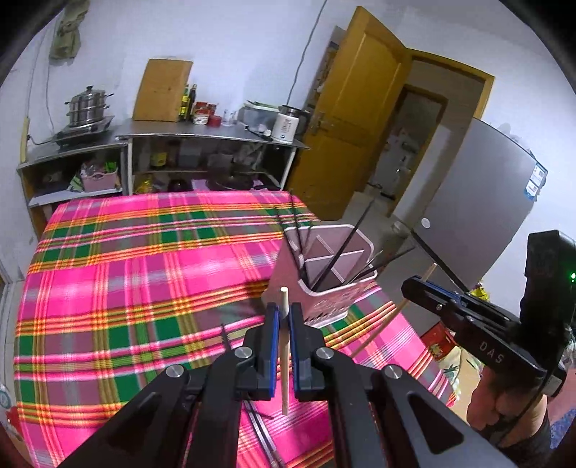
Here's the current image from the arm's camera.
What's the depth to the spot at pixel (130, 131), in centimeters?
81.2 cm

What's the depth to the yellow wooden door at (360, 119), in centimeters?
148.9 cm

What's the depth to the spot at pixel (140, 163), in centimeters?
113.2 cm

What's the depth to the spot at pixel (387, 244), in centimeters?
227.9 cm

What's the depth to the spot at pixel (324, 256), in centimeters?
34.0 cm

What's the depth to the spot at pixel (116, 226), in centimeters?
37.7 cm

